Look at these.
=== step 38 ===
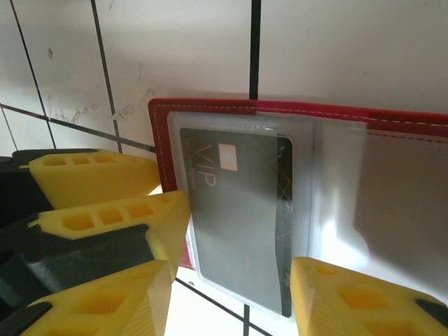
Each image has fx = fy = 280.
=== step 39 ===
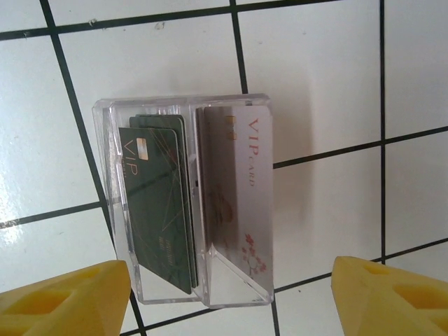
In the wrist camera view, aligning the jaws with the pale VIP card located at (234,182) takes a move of 0.003 m to the right and 0.004 m up.
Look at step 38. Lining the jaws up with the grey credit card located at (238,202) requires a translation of 0.004 m to the right and 0.006 m up.
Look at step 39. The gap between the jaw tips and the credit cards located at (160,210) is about 0.062 m.
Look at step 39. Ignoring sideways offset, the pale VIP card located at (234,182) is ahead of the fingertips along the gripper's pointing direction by 0.055 m.
